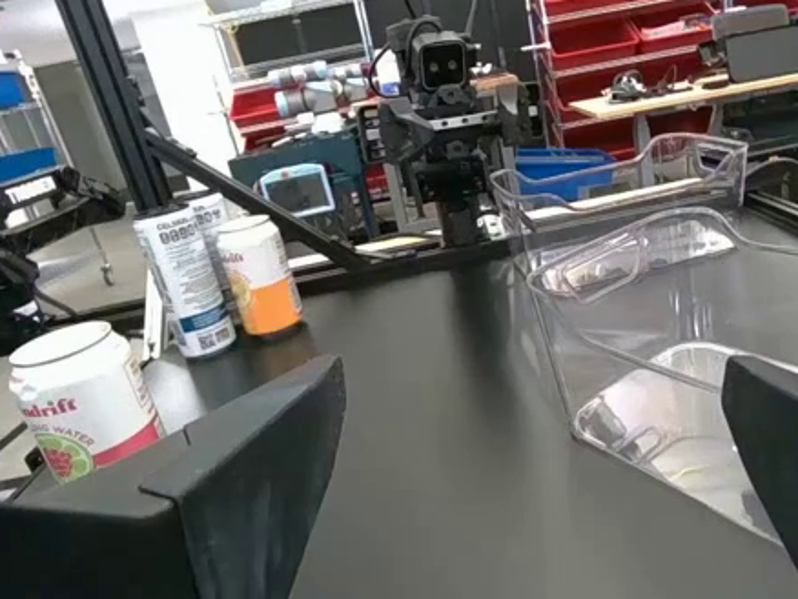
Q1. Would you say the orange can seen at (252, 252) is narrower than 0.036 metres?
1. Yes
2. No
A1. 2. No

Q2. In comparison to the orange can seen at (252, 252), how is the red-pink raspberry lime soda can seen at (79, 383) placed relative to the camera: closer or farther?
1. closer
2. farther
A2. 1. closer

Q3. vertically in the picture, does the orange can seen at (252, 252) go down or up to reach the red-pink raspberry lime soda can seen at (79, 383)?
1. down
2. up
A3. 1. down

